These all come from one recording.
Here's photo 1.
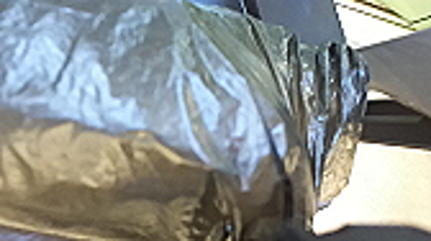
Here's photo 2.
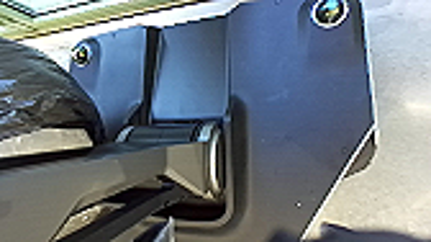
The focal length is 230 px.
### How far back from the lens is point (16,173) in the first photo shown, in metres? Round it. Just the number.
0.10

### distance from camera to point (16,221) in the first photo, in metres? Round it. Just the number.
0.10

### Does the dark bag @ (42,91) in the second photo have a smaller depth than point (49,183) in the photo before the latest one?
nope

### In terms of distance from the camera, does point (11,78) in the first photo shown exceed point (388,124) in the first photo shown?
nope

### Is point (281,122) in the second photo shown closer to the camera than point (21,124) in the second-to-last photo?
nope

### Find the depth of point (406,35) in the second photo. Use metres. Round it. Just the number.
0.57

